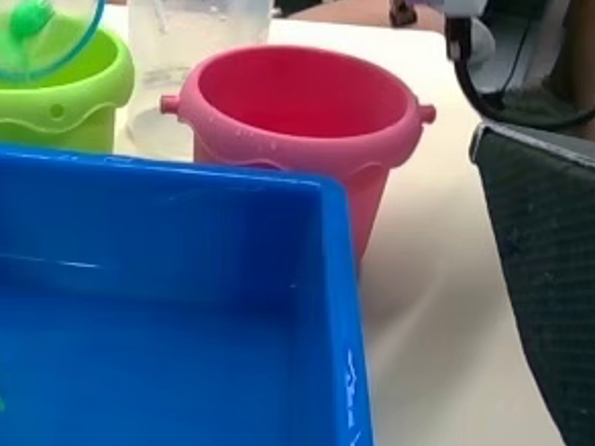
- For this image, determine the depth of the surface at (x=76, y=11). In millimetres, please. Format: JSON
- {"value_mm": 362}
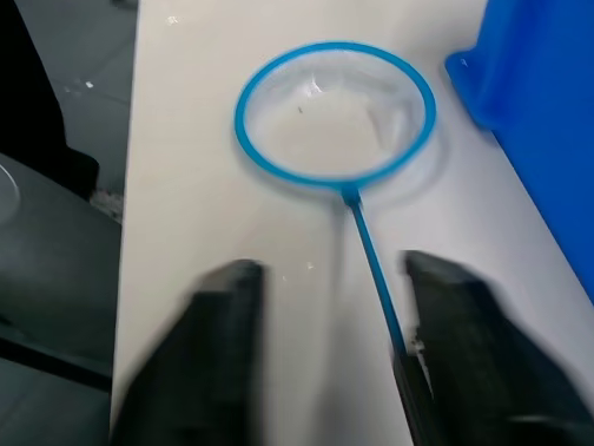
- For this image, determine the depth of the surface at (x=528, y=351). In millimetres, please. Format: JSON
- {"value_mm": 66}
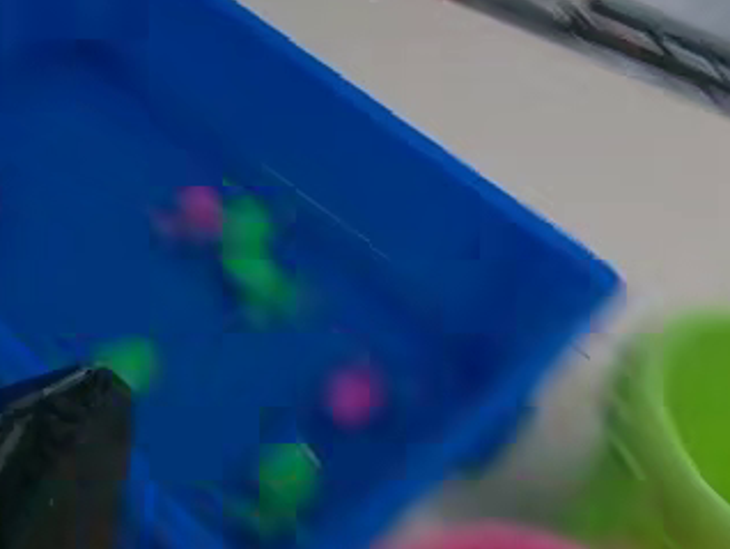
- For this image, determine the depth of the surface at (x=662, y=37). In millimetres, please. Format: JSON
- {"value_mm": 651}
